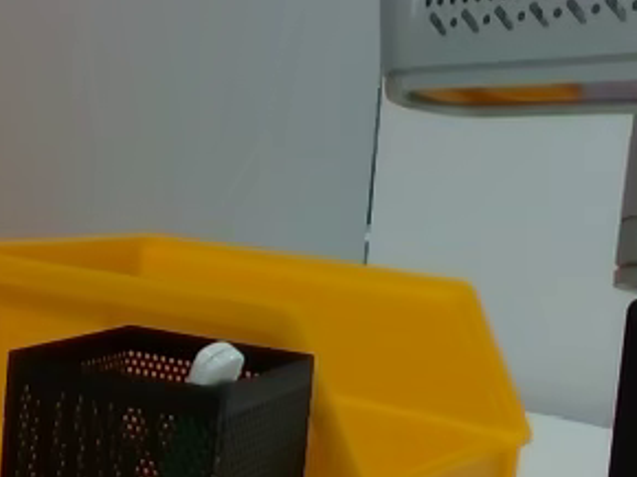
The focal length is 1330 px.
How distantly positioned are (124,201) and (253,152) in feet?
0.420

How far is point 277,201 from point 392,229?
13.2 centimetres

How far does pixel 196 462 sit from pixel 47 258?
24.5 centimetres

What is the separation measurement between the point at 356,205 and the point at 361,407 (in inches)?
14.94

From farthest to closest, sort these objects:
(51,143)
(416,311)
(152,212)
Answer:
(152,212) → (51,143) → (416,311)

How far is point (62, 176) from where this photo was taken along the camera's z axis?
0.689 m

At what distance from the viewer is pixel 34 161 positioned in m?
0.670

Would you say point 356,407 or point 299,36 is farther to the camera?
point 299,36

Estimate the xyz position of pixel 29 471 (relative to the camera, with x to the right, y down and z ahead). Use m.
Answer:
(-0.087, 0.070, 0.403)

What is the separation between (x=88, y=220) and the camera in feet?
2.334

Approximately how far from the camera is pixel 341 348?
1.986 feet

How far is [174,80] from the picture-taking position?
2.495 ft

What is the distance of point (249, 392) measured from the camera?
0.395m

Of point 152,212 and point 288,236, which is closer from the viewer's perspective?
point 152,212

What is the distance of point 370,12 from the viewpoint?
0.944 metres

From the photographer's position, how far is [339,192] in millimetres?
939

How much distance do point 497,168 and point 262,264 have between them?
34.7cm

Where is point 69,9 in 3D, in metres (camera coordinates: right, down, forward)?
(-0.126, -0.116, 0.679)

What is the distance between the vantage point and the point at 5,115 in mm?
649

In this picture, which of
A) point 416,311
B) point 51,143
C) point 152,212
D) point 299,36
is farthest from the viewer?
point 299,36

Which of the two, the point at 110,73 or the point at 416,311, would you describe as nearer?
the point at 416,311

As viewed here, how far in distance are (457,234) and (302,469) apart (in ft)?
1.730

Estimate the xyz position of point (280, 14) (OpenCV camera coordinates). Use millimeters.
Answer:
(-24, -142, 847)
